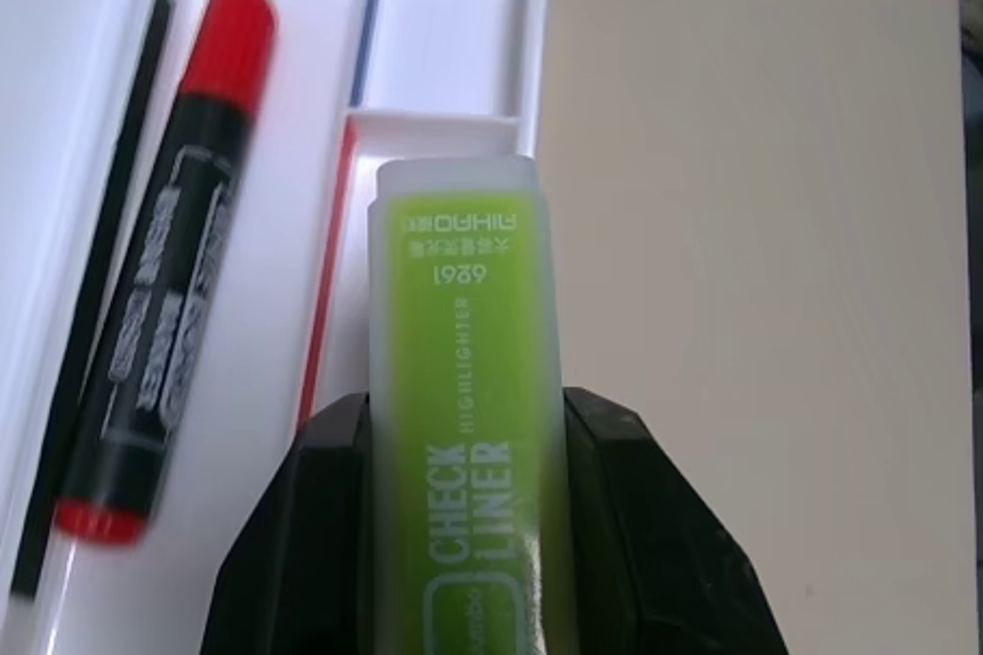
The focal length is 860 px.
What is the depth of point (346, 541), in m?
0.087
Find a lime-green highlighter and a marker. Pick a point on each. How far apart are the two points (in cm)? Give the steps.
Lime-green highlighter: at (469, 463), depth ≈ 10.6 cm
Marker: at (152, 333), depth ≈ 16.4 cm
Gap across the image ≈ 6.0 cm
Depth gap = 16.4 − 10.6 = 5.8 cm
Straight-line distance = √(gap across the image² + depth gap²) = √(6.0² + 5.8²) = 8.3 cm
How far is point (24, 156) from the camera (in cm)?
17.0
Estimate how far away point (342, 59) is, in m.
0.192
